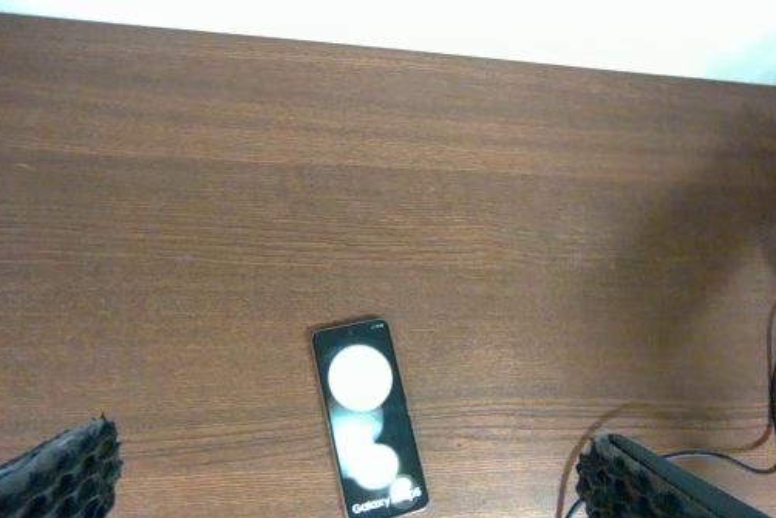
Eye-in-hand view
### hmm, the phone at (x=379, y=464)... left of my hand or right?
Right.

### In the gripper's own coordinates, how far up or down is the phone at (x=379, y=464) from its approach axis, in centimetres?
25.6 centimetres down.

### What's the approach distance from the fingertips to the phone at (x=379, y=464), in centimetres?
About 24.2 centimetres.

